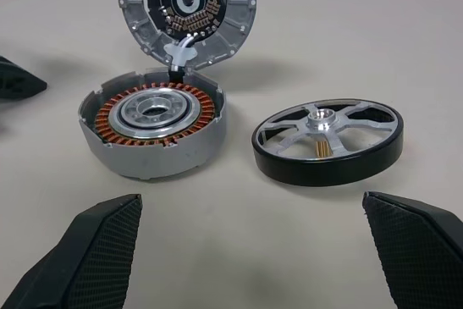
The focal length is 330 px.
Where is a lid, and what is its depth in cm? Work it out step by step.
Pixel: (190, 15)
Opposite edges: (125, 18), (254, 18)
Span in pixels = 254 - 125 = 129 px
Real span: about 8.8 cm
Depth = focal length * real span / span in pixels = 330 * 8.8 / 129 = 22.5 cm
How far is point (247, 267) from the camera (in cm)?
14.5
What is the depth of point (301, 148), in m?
0.20
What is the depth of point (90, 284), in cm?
6.5
